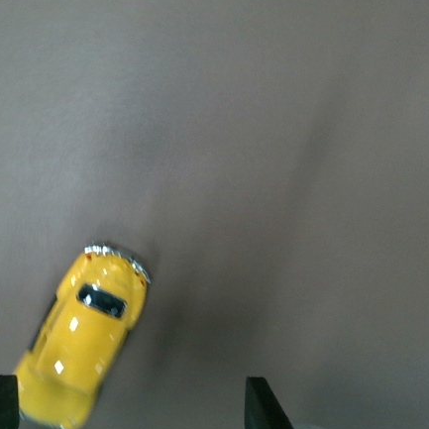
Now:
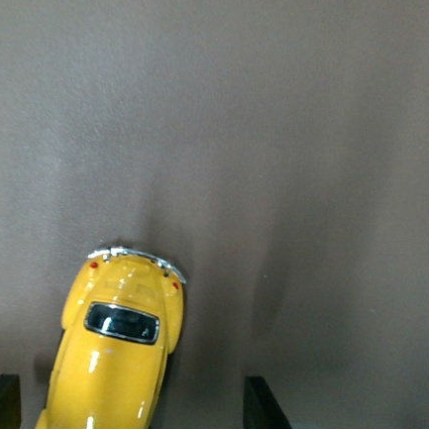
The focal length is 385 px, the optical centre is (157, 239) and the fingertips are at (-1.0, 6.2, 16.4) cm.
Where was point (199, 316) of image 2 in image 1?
[155, 306]
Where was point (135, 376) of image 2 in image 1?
[103, 341]
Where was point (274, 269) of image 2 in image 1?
[216, 281]
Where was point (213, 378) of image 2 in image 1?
[156, 354]
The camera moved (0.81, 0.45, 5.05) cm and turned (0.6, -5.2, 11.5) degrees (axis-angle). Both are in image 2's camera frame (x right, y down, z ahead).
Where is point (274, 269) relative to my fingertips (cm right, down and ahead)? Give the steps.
In image 1: (216, 281)
Lens distortion: small
Without the rotation = (216, 281) rotated by (-0.6, 5.2, -11.5) degrees = (260, 269)
Disparity in x = 260 - 274 = -14 px
Pixels from centre = 260 - 157 = 103 px
Depth = (focal length * move right - pixels from centre * move ahead) / disparity = (385 * 0.81 - 103 * 5.05) / (-14) = (311.85 - 520.15) / (-14) = -208.3 / (-14) = 14.9 cm
Right of the camera = (x - centre x) * depth / focal length = (274 - 157) * 14.9 / 385 = 4.5 cm
Down from the camera = (y - centre y) * depth / focal length = (269 - 239) * 14.9 / 385 = 1.2 cm
Offset = (right, down, depth) - fingertips = (4.5, 1.2, 14.9) - (-1.0, 6.2, 16.4) = (5.5, -5.0, -1.5) cm
Between the fingers? no
